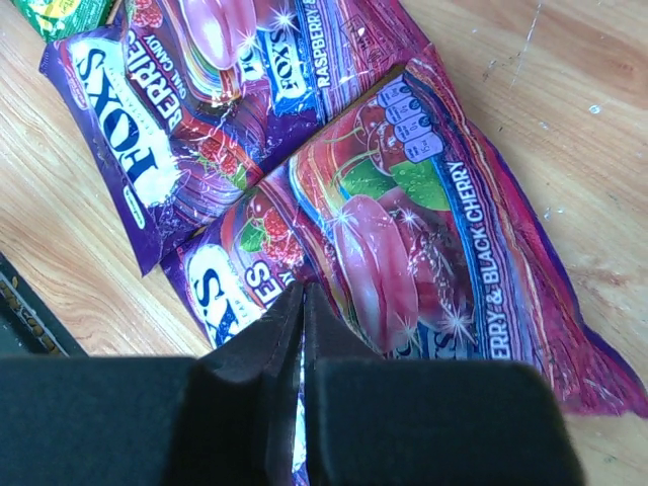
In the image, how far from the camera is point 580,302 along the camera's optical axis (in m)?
0.142

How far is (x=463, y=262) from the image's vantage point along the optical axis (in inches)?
4.72

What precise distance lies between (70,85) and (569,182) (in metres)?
0.247

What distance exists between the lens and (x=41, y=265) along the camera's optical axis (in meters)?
0.248

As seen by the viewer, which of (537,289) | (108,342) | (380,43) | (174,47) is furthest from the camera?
(108,342)

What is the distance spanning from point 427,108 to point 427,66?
0.067 feet

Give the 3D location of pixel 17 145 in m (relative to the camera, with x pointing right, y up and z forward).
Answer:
(-0.195, 0.061, 0.251)

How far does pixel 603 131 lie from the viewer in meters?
0.137

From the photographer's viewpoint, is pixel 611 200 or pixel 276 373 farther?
pixel 611 200

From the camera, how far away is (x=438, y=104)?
0.129m

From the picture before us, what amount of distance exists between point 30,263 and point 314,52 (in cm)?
22.8

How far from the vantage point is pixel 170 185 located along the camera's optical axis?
0.613 feet

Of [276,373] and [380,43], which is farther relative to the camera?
[380,43]

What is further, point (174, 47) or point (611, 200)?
point (174, 47)

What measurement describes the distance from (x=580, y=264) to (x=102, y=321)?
243 mm

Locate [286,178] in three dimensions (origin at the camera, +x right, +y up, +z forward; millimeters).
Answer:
(-14, 24, 153)

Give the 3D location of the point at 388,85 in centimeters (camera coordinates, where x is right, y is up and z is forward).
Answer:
(2.4, 5.5, 13.9)

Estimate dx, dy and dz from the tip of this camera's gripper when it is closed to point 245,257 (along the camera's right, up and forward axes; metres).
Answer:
(-0.024, 0.013, 0.010)

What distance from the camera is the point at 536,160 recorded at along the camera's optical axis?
14.5cm

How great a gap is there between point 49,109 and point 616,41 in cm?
28.8

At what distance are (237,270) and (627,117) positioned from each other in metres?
0.153

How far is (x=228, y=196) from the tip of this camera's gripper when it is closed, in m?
0.066

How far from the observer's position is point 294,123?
0.164 meters

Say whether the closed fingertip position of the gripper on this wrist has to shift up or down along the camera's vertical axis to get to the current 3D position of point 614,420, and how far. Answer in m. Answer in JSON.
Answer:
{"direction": "down", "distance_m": 0.045}

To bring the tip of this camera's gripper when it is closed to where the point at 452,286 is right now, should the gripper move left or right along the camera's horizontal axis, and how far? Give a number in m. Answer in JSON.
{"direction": "right", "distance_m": 0.047}

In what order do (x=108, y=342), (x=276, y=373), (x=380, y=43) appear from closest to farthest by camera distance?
(x=276, y=373), (x=380, y=43), (x=108, y=342)

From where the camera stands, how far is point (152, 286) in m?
0.215
